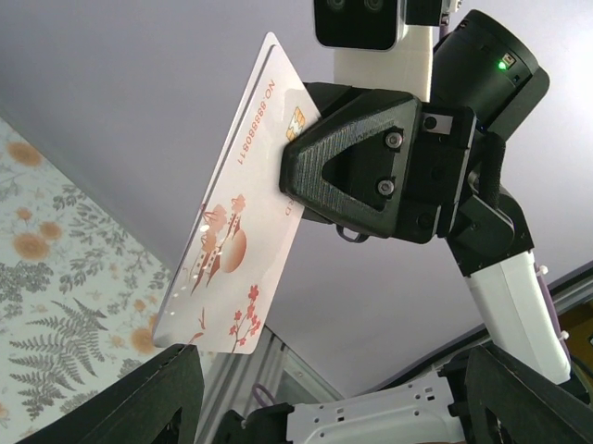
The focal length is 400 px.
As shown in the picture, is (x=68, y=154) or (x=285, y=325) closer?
(x=68, y=154)

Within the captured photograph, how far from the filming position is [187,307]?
0.334 ft

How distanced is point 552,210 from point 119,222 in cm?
72.2

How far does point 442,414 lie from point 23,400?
1.451ft

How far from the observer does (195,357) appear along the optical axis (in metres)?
0.096

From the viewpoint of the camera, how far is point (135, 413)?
0.069 metres

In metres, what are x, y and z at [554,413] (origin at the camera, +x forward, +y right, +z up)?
(0.058, 0.040, -0.030)

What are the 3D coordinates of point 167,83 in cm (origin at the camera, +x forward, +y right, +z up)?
(66.0, -20.6, 22.3)

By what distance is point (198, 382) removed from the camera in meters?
0.100

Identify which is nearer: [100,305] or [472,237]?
[472,237]

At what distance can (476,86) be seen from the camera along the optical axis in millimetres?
247

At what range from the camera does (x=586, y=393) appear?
1.167 feet

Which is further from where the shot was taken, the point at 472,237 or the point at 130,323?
the point at 130,323

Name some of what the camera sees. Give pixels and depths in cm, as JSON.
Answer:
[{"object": "card", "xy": [232, 230], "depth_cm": 11.2}]

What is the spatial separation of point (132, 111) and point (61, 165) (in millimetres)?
145

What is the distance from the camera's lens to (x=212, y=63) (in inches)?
25.06

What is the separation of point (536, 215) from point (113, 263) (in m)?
0.681

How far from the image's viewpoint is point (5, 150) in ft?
2.042
